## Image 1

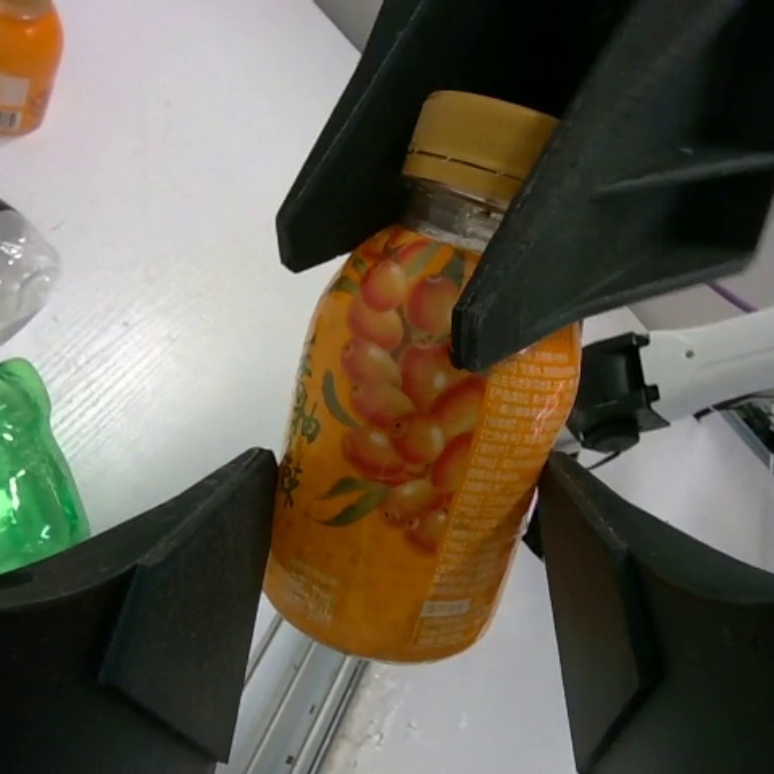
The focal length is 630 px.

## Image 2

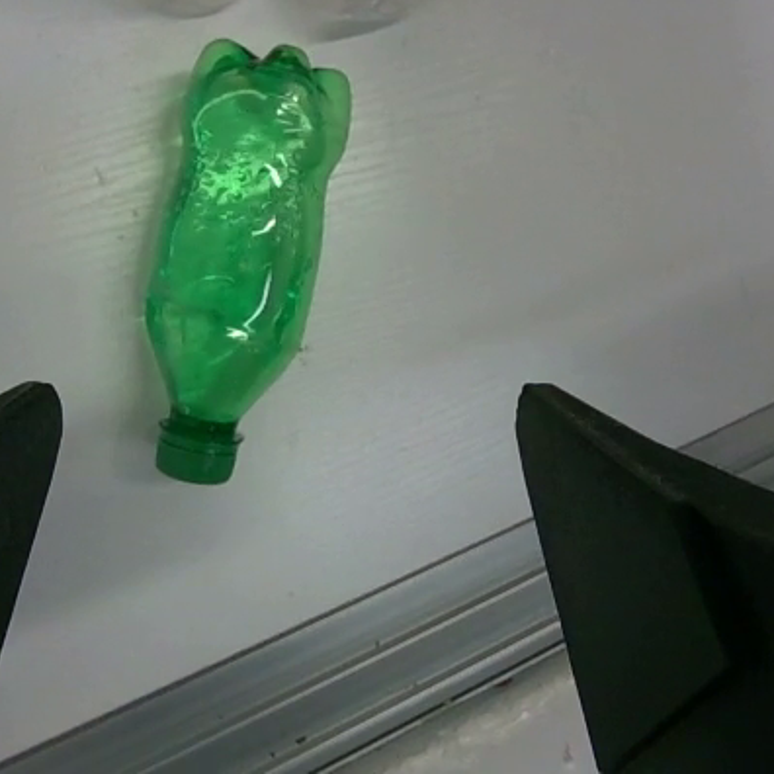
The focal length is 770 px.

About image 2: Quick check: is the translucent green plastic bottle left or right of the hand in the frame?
left

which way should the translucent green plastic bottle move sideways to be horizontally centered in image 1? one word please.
right

